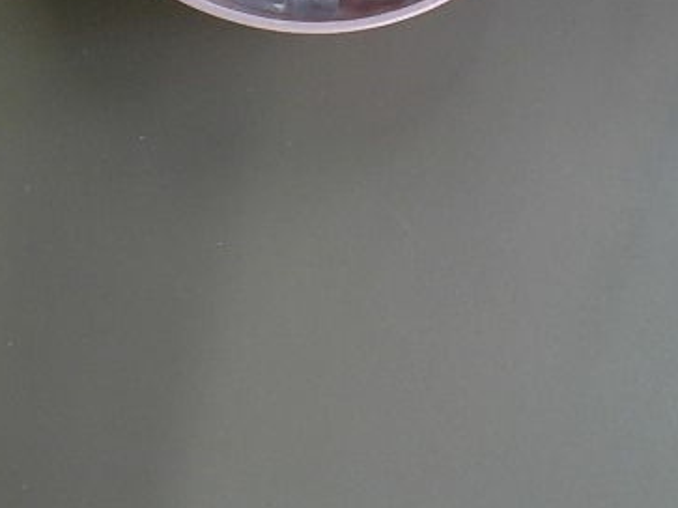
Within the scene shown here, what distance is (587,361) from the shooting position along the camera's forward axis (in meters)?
0.398

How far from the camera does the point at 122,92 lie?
386 millimetres

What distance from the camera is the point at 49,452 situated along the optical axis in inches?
15.64

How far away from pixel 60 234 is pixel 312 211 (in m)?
0.111

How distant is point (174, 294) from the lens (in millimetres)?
393

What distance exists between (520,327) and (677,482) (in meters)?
0.107

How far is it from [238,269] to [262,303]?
0.019 meters

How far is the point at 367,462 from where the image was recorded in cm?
40.0

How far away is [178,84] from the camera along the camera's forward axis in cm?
38.6

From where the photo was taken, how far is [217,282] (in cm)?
39.3

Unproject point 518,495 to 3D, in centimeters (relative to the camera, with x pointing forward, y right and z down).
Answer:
(40.2, 8.4, 11.3)

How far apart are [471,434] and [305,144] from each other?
154 millimetres

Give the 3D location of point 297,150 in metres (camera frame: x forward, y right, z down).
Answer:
(0.389, -0.018, -0.047)

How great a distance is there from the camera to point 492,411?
399mm

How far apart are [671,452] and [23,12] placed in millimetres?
356

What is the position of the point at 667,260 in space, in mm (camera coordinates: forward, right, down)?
(396, 154, 3)

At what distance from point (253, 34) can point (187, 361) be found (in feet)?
0.489

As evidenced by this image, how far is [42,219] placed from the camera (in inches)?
15.33
